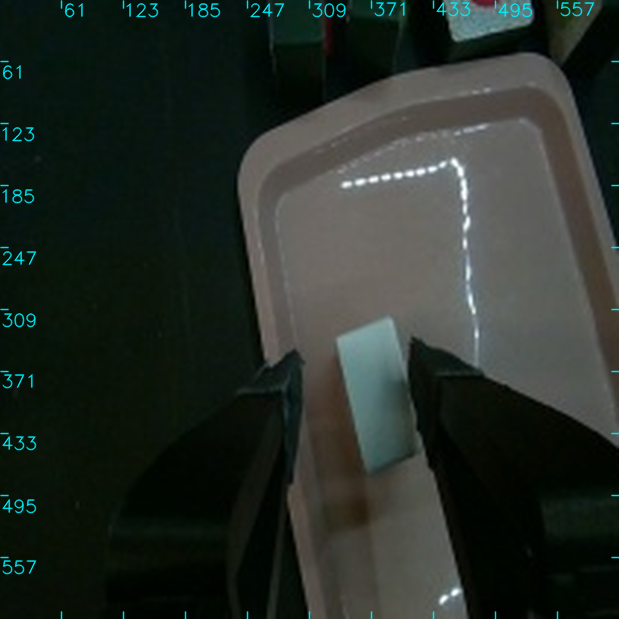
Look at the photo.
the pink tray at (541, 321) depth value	8 in
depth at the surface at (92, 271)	8 in
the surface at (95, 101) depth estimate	8 in
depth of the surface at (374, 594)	7 in
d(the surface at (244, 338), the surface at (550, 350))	5 in
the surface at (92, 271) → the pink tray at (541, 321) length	8 in
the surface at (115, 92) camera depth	8 in
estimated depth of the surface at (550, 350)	8 in
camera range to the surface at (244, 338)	8 in
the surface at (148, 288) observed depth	8 in
